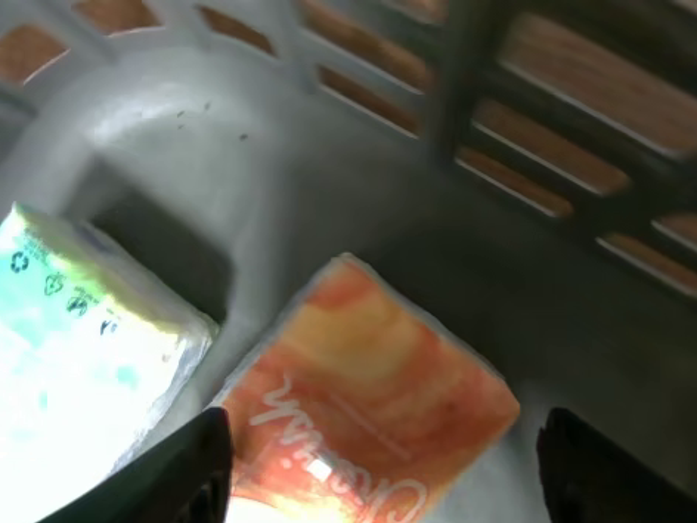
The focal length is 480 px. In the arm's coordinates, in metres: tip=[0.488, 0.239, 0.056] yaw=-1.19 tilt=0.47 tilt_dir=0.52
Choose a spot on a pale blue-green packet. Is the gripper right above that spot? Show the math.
Pale blue-green packet: at (46, 347)
Where the gripper would land: (377, 433)
Error right in the image: about -0.071 m
Error up in the image: about 0.016 m
Image right, in the arm's axes = (cos(yaw), sin(yaw)) = (cos(-1.19), sin(-1.19)) = (0.372, -0.928)
Image up, in the arm's axes = (-sin(yaw), cos(yaw)) = (0.928, 0.372)
Move = error right * image right + error up * image up = -0.071 * (0.372, -0.928) + 0.016 * (0.928, 0.372) = (-0.012, 0.072) m
Goal = tip + move = (0.488, 0.239) + (-0.012, 0.072) = (0.476, 0.311) m
Length of the move = sqrt((-0.012)^2 + 0.072^2) = 0.073 m
Lined up (within 0.02 m)? 0.073 >= 0.02, so no
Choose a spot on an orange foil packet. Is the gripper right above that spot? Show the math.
Orange foil packet: at (378, 392)
Where the gripper would land: (377, 433)
Error right in the image: about 0.000 m
Error up in the image: about 0.009 m
Image right, in the arm's axes = (cos(yaw), sin(yaw)) = (cos(-1.19), sin(-1.19)) = (0.372, -0.928)
Image up, in the arm's axes = (-sin(yaw), cos(yaw)) = (0.928, 0.372)
Move = error right * image right + error up * image up = 0.000 * (0.372, -0.928) + 0.009 * (0.928, 0.372) = (0.008, 0.003) m
Goal = tip + move = (0.488, 0.239) + (0.008, 0.003) = (0.496, 0.242) m
Length of the move = sqrt(0.008^2 + 0.003^2) = 0.009 m
Lined up (within 0.02 m)? 0.009 < 0.02, so yes
